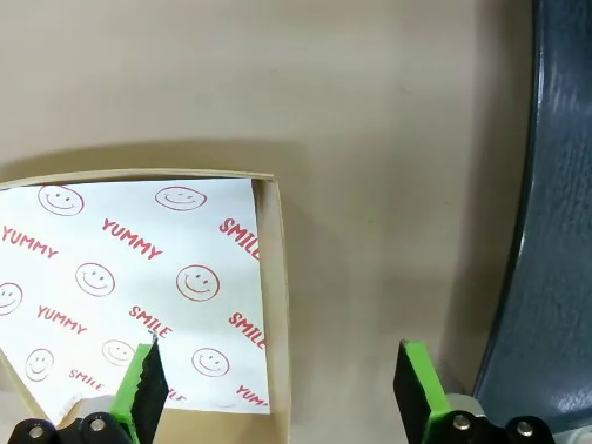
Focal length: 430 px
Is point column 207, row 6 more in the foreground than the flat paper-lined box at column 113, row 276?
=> Yes
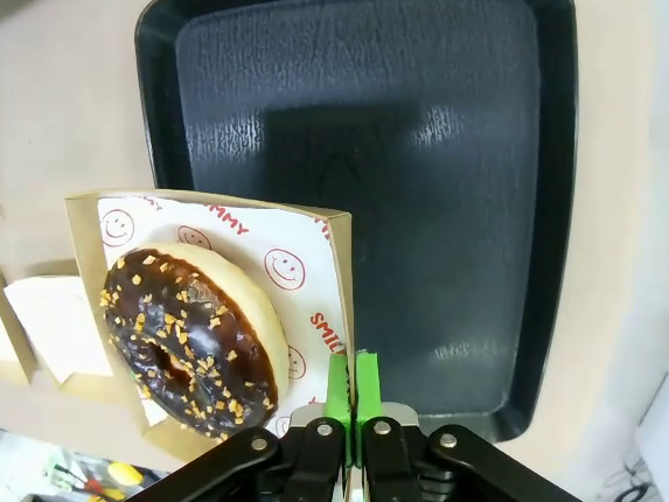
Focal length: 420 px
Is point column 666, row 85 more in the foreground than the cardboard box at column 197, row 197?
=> No
